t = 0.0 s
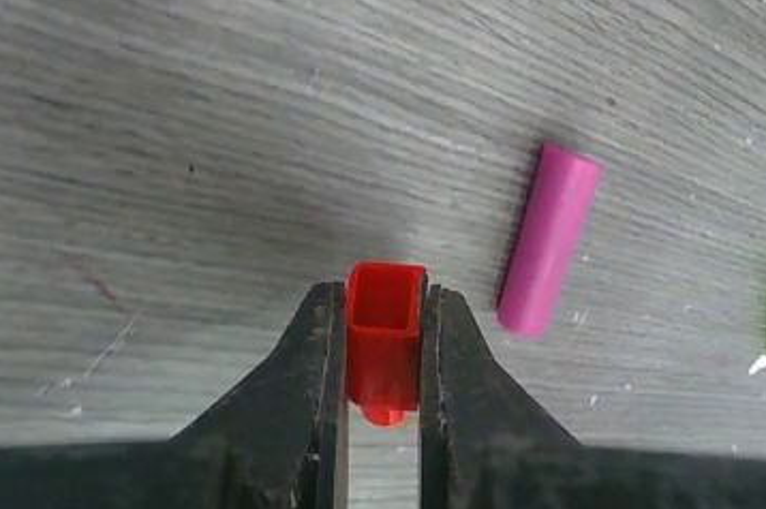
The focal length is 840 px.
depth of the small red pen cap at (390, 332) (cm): 12.5
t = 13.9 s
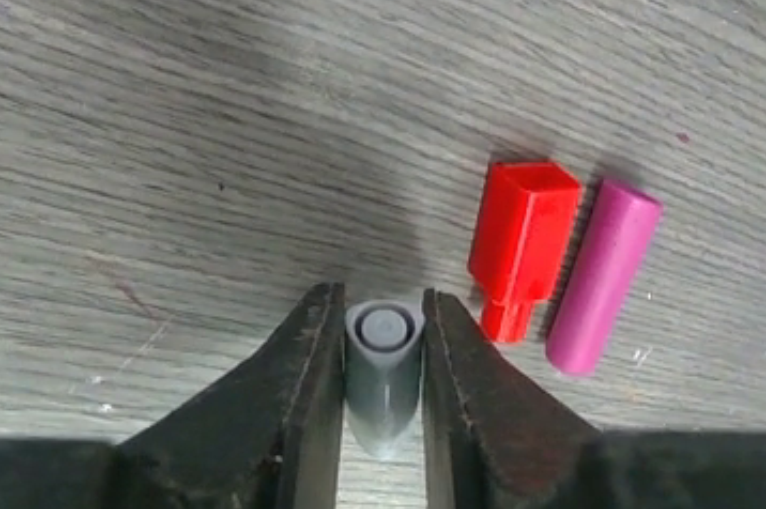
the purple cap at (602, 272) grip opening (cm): 1.1
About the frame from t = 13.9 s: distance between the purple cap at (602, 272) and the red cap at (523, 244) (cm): 2.4
